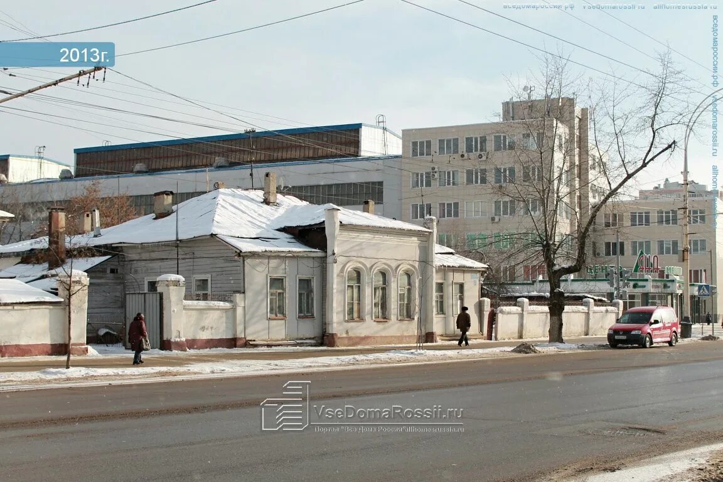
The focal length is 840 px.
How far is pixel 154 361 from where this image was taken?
24.6m

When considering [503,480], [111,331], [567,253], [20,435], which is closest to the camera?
[503,480]

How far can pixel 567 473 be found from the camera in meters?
8.77

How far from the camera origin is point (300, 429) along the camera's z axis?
1150 cm

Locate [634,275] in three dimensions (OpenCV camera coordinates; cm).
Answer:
(2506, 319, 7662)

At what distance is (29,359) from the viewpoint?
79.8 feet

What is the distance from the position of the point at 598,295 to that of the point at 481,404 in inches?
2293

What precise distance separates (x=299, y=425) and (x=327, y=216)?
21872 mm

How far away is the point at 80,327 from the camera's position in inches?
1031

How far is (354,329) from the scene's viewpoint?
113 feet

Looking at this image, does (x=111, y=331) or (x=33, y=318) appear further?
(x=111, y=331)

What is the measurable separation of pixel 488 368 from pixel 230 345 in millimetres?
10943

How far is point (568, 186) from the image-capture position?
3847 centimetres

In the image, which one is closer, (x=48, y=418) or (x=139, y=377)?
(x=48, y=418)

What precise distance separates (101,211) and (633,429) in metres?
57.4

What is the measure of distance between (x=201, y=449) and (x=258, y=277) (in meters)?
22.0

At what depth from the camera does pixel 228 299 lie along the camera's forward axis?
3111 centimetres

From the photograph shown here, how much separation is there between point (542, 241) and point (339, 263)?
9.11 meters

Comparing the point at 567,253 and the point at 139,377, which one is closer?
the point at 139,377

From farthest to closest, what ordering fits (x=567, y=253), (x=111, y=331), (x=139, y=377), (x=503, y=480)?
(x=567, y=253), (x=111, y=331), (x=139, y=377), (x=503, y=480)

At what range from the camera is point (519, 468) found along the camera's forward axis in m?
9.00

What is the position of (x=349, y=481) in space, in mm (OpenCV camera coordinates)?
(-121, 2374, 8266)

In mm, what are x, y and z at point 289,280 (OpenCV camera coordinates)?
(-2841, 1562, 32750)
